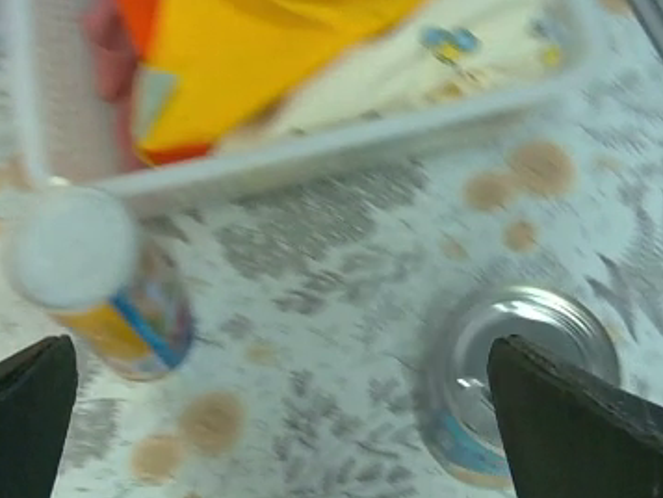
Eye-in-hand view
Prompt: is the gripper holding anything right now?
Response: No, the jaws are open and nothing is held between them.

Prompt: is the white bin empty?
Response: No, there are colorful items inside it, including something bright yellow.

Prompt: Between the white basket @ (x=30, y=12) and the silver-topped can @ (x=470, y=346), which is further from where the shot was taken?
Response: white basket

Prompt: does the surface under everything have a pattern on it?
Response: Yes, grey and tan prints.

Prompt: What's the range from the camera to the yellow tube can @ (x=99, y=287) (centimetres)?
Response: 33.1

